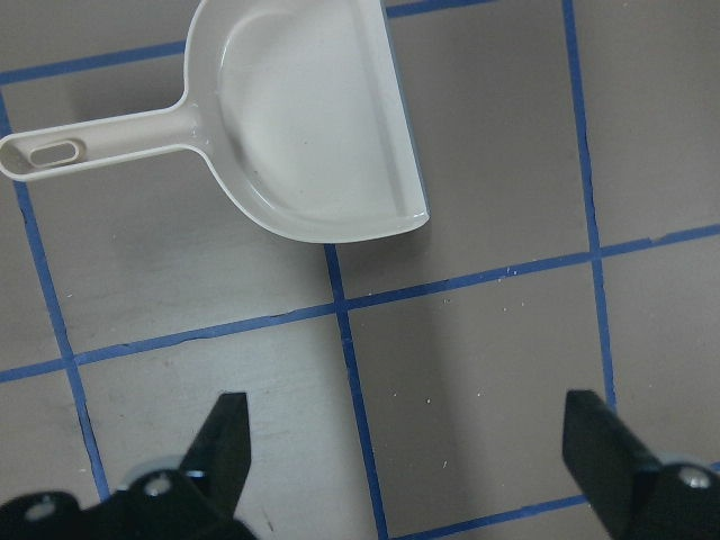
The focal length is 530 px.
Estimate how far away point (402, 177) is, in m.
0.45
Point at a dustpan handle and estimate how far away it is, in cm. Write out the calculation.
Position in the image: (48, 152)
Edges: (94, 121), (102, 165)
Size in pixels = √((102 - 94)² + (165 - 121)²) = 45 px
Physical size ≈ 3.0 cm
Depth = focal length × physical size / size in pixels = 530 × 3.0 / 45 = 35.3 cm
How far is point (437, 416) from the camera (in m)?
0.49
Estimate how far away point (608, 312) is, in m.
0.49
